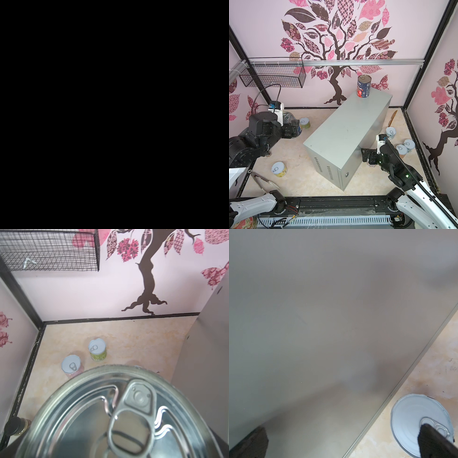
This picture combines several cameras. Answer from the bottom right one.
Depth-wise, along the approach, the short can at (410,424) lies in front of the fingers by 8.0 cm.
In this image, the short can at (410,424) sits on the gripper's right.
